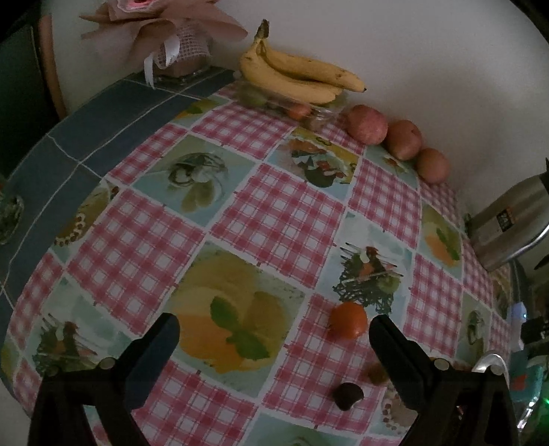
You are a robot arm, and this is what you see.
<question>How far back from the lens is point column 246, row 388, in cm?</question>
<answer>16.3 centimetres</answer>
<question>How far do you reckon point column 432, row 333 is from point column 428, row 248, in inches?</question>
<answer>5.2 inches</answer>
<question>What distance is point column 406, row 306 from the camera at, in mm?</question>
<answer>238 millimetres</answer>
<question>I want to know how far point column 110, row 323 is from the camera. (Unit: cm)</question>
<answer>16.1 centimetres</answer>
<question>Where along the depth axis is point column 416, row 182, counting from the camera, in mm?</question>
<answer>371 millimetres</answer>
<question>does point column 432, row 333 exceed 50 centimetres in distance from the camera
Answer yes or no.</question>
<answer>No</answer>
